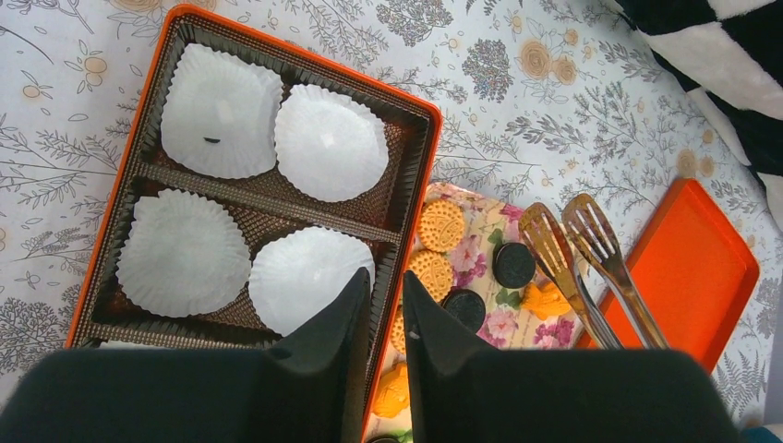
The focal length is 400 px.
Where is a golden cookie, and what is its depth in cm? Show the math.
Position in the image: (441, 225)
Endpoints: (435, 251), (448, 202)
Size in pixels = √((448 − 435)² + (251 − 202)²) = 51 px
Actual size ≈ 4.6 cm
Distance = focal length × actual size ÷ size in pixels = 400 × 4.6 ÷ 51 = 36.1 cm
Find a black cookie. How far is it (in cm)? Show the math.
Position in the image: (512, 262)
Endpoints: (514, 243), (514, 288)
Size in pixels = 288 − 243 = 45 px
Actual size ≈ 4.4 cm
Distance = focal length × actual size ÷ size in pixels = 400 × 4.4 ÷ 45 = 39.1 cm
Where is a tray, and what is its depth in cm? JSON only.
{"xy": [692, 262], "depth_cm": 51.0}
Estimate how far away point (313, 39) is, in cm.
33.0
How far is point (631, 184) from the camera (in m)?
0.468
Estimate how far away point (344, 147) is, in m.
0.338
